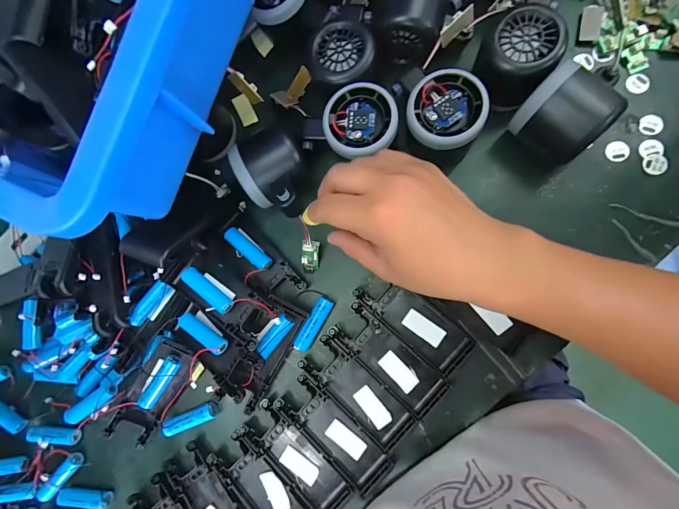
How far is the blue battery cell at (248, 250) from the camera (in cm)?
30.4
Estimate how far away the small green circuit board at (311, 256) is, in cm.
29.6
